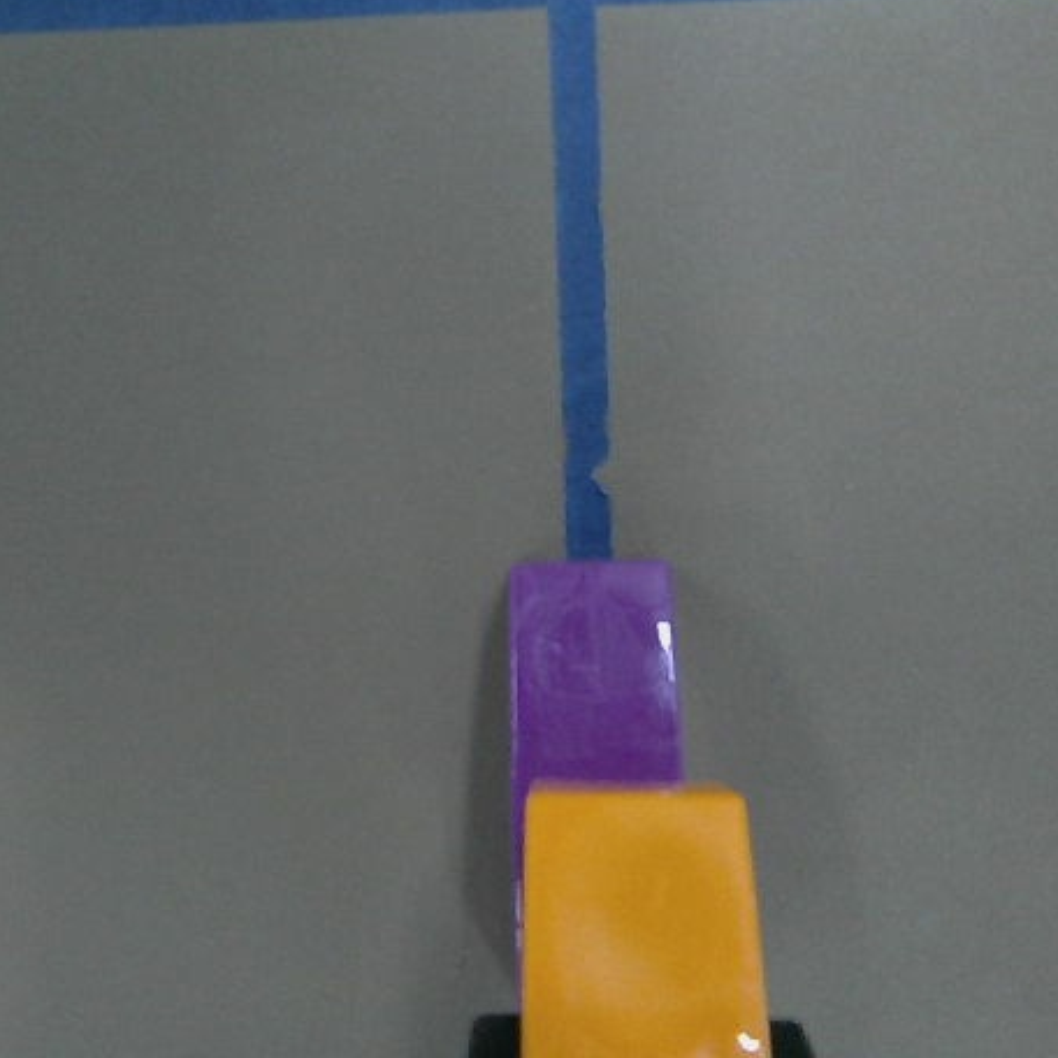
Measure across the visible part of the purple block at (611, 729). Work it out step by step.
Real size ≈ 3.0 cm
Edge pixels: (514, 731), (679, 729)
Size in the image = √((679 - 514)² + (731 - 729)²) = 165 px
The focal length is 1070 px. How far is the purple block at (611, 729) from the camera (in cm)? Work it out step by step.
Depth = focal length · real size / size in the image = 1070 · 3.0 / 165 = 19.5 cm
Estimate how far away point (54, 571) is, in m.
0.227
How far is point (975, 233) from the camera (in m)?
0.224
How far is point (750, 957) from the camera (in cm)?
14.3
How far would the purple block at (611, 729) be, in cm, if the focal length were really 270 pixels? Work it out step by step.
Depth = focal length · real size / size in the image = 270 · 3.0 / 165 = 4.9 cm
